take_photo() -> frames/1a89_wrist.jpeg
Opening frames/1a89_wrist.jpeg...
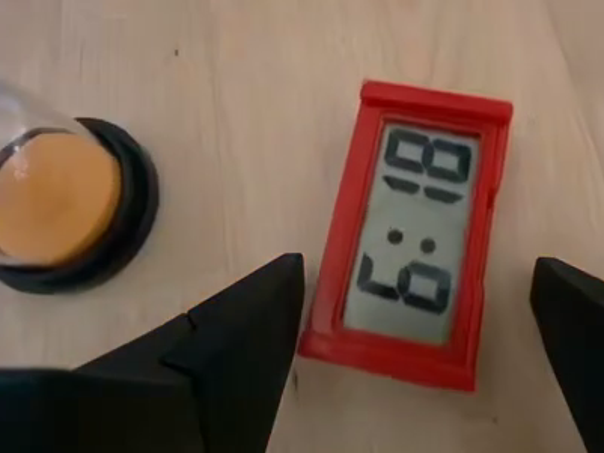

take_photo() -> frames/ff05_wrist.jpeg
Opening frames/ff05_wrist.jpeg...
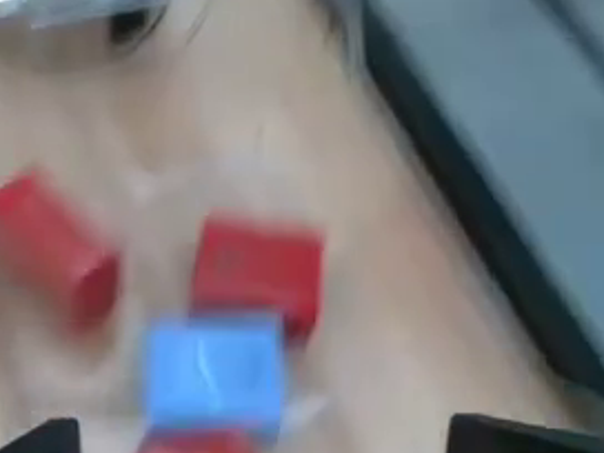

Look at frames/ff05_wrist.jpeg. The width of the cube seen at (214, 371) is 2.2 inches.
